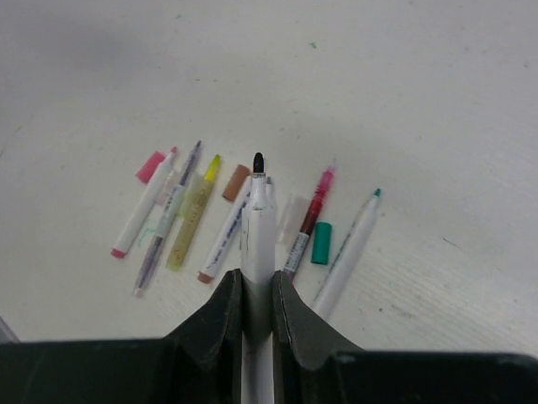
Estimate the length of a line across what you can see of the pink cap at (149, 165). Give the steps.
True size ≈ 3.3 cm
Endpoints: (139, 181), (160, 151)
Size in pixels = √((160 - 139)² + (181 - 151)²) = 37 px
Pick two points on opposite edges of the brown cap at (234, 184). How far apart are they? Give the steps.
True size ≈ 3.2 cm
Endpoints: (226, 200), (245, 166)
Size in pixels = √((245 - 226)² + (200 - 166)²) = 39 px
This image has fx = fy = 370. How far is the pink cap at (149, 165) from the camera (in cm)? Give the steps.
Depth = focal length · true size / size in pixels = 370 · 3.3 / 37 = 33.0 cm
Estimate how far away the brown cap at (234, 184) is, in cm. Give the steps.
Depth = focal length · true size / size in pixels = 370 · 3.2 / 39 = 30.4 cm
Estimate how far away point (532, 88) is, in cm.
26.5
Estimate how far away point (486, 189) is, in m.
0.26
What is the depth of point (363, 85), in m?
0.30
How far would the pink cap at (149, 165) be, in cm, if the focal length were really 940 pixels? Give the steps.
Depth = focal length · true size / size in pixels = 940 · 3.3 / 37 = 83.8 cm
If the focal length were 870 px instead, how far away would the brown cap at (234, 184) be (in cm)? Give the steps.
Depth = focal length · true size / size in pixels = 870 · 3.2 / 39 = 71.4 cm
